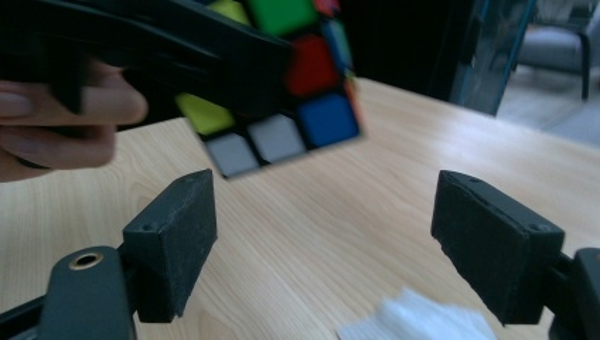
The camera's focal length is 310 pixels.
**Question:** Is the surface at (549, 186) at a shallower depth than the surface at (174, 291)? True or false?
**Answer:** False

**Question:** Tell me the distance between the surface at (351, 41) and the surface at (174, 291). (Unit: inches) A rough figure will do. Number only.
**Answer:** 61

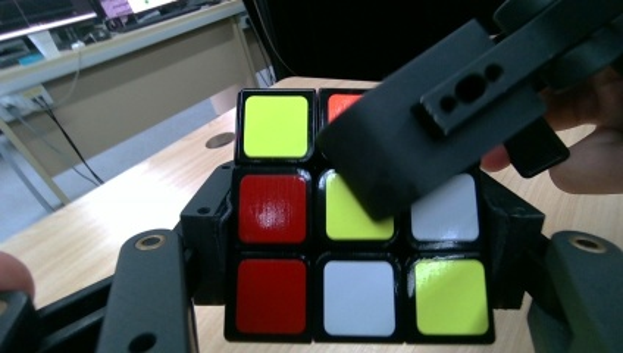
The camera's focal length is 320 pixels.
**Question:** Is the surface at (63, 339) at a shallower depth than the surface at (141, 178)? True or false?
**Answer:** True

**Question:** Tell me the distance between the surface at (395, 86) and the surface at (595, 230). (Unit: inches) A rough figure will do. Number only.
**Answer:** 10

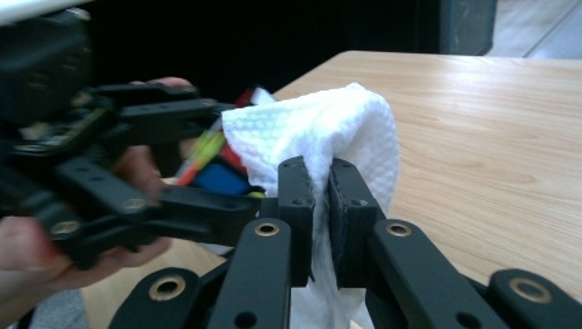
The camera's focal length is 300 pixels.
**Question:** Is the surface at (567, 114) at a shallower depth than the surface at (476, 25)? True or false?
**Answer:** True

**Question:** Tell me the distance between the surface at (476, 25) and the surface at (566, 278). (Unit: inches) A rough figure will do. Number only.
**Answer:** 72

